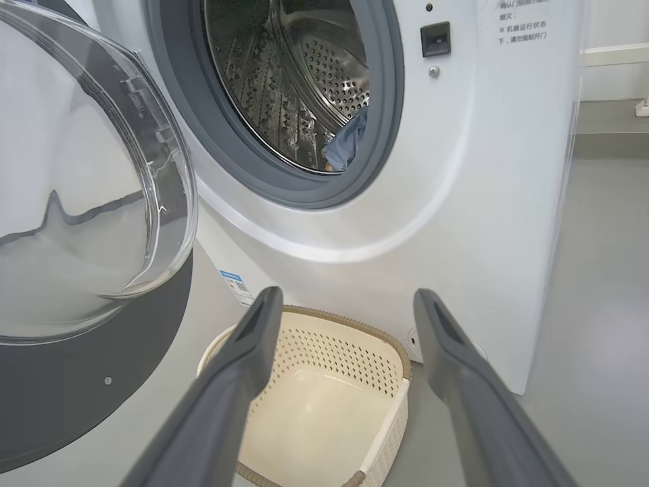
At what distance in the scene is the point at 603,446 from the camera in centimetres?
36.1

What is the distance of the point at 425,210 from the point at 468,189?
0.054 metres

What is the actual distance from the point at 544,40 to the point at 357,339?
39.0cm

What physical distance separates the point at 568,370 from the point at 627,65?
33.50 inches

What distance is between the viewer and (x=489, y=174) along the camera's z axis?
26.7 centimetres

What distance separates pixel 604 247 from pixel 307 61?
67.5 cm

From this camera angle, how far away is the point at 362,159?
0.347 m

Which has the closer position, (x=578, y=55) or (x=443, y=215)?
(x=578, y=55)

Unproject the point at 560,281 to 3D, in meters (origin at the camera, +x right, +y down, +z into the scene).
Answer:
(0.426, 0.069, 0.567)

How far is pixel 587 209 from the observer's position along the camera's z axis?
27.69 inches

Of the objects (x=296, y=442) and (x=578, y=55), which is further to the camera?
(x=296, y=442)

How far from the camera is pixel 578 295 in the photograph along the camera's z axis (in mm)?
536

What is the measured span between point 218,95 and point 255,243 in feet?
0.744

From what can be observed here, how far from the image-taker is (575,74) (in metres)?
0.201

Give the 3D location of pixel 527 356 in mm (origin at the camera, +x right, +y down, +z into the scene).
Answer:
(236, 132, 367)

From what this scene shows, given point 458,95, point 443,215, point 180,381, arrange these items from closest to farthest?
point 458,95, point 443,215, point 180,381

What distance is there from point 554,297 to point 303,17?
65.0cm

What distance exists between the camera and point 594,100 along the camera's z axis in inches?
34.38

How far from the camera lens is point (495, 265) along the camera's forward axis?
1.039 feet

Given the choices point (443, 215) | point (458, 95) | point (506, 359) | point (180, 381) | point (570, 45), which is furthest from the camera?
point (180, 381)

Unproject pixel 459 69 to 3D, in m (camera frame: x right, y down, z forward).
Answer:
(0.104, -0.134, 0.246)

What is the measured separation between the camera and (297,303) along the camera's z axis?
58.7cm

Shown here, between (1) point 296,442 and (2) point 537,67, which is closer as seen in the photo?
(2) point 537,67
